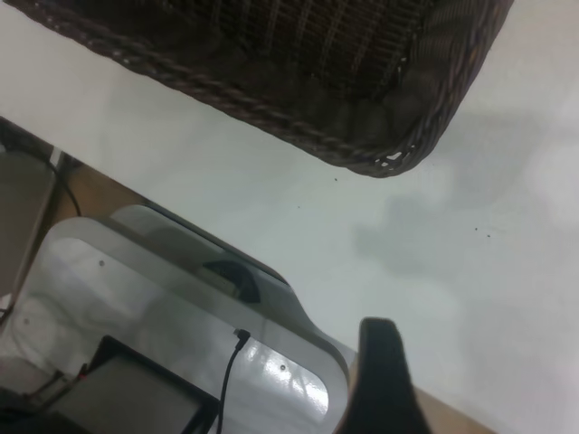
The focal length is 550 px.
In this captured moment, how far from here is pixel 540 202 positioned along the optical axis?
0.384m

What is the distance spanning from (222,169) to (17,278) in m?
1.160

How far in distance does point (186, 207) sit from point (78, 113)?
11.4 cm

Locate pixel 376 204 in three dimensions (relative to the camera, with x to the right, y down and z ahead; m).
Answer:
(0.068, -0.012, 0.405)

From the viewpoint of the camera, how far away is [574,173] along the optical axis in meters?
0.377

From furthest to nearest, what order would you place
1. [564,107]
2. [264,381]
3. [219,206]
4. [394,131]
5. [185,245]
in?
[185,245]
[264,381]
[219,206]
[564,107]
[394,131]

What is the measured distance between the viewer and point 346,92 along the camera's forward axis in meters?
0.385

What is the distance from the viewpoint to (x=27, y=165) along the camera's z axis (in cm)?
133.4

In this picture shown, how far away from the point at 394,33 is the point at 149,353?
0.597 meters

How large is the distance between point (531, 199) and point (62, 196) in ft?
4.235

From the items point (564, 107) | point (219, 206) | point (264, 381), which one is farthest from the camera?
point (264, 381)

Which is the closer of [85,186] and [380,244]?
[380,244]

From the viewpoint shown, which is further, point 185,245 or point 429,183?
point 185,245

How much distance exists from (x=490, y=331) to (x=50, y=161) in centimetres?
126.9

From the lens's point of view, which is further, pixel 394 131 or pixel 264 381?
pixel 264 381

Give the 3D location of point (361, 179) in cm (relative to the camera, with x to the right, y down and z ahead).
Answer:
(5.7, -3.1, 40.5)

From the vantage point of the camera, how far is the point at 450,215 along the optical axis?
15.61 inches

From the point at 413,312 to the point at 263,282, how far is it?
0.546 m

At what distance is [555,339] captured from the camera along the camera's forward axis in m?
0.395

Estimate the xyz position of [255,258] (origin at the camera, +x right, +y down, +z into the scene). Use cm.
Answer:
(-2.3, 2.9, 42.8)

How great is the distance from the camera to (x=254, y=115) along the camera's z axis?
0.312m

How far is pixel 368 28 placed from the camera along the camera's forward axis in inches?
14.93

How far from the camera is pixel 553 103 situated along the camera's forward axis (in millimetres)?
374
